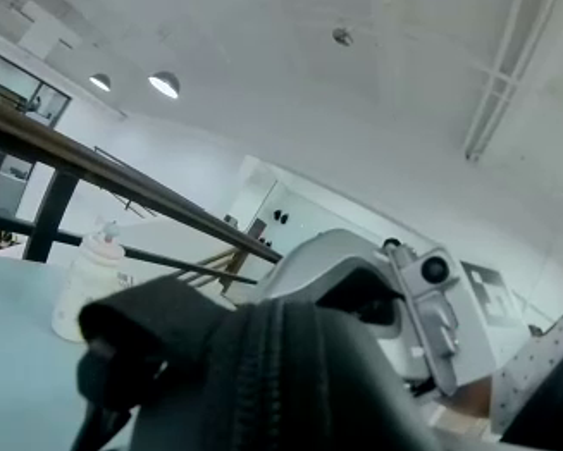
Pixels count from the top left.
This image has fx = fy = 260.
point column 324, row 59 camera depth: 346.1 centimetres
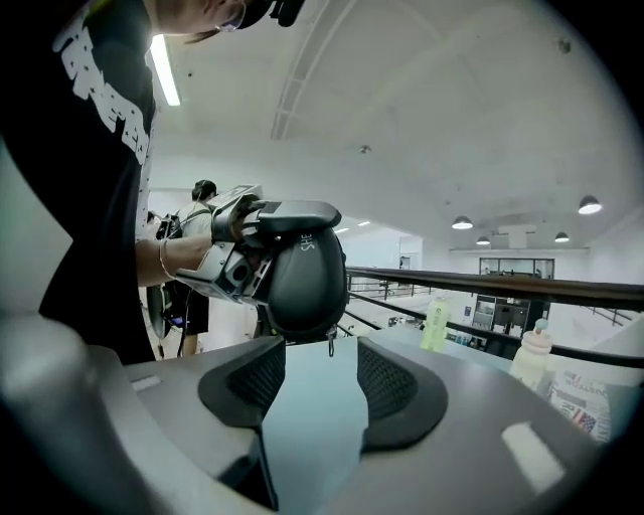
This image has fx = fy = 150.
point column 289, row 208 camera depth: 14.1 centimetres
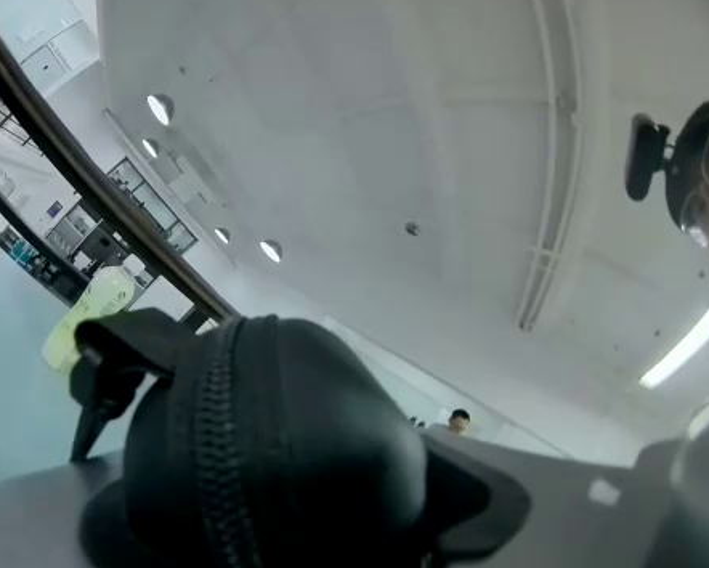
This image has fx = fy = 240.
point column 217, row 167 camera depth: 526.2 centimetres
